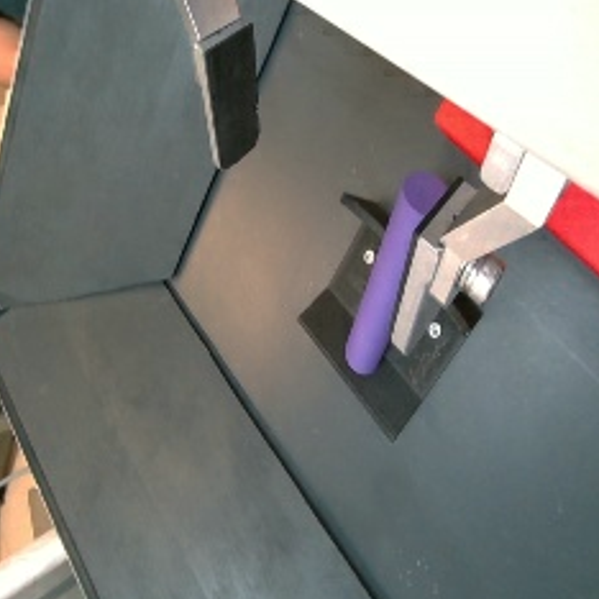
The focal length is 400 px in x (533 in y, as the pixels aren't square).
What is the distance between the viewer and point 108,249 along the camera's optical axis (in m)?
0.48

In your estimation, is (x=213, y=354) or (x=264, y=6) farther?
(x=213, y=354)

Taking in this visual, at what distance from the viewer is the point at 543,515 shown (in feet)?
1.04

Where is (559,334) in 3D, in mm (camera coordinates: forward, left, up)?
(306, -199, -20)

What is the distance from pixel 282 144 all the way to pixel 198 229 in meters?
0.14

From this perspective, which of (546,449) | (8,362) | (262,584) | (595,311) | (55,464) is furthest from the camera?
(8,362)

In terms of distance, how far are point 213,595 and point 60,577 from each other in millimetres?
181

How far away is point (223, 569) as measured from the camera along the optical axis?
39.3 cm

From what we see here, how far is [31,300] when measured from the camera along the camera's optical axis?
0.49 metres

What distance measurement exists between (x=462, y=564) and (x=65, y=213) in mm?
496

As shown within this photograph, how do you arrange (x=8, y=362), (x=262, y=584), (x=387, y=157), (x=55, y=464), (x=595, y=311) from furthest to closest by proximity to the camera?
(x=8, y=362) > (x=55, y=464) > (x=262, y=584) > (x=387, y=157) > (x=595, y=311)

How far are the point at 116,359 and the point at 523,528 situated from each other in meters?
0.44

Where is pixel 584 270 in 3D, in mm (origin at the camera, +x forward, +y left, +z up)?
(296, -211, 16)

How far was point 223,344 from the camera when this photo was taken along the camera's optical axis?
1.552ft

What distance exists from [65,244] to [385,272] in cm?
39.2

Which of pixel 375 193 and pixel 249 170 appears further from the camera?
pixel 249 170

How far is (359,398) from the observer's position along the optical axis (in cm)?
35.4

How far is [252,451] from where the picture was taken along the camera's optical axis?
17.13 inches

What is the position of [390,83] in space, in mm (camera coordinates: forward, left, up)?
(358, -81, 146)

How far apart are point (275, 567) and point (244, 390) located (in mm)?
146

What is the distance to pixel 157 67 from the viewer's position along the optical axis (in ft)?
1.33

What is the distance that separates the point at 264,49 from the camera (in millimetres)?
409
